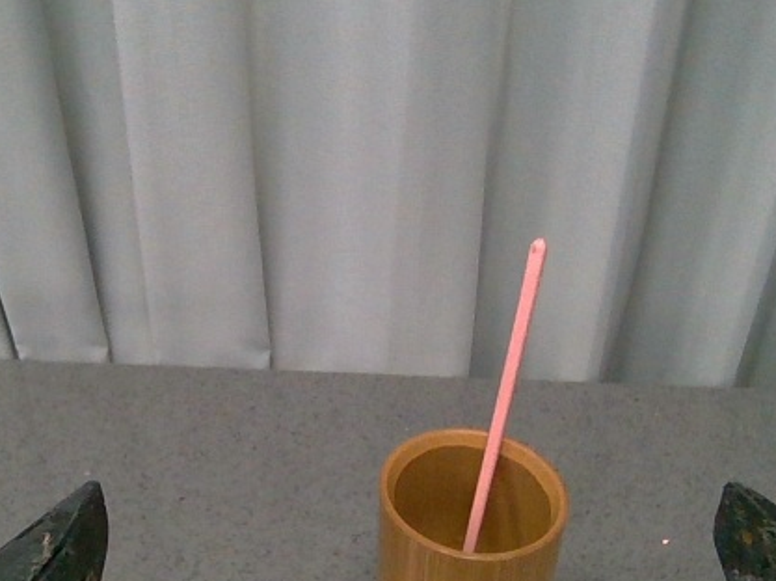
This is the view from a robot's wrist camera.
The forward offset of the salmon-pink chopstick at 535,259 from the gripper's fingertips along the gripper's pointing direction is 9.3 inches.
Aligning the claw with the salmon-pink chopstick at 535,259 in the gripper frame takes 3.3 inches right and 2.8 inches down.
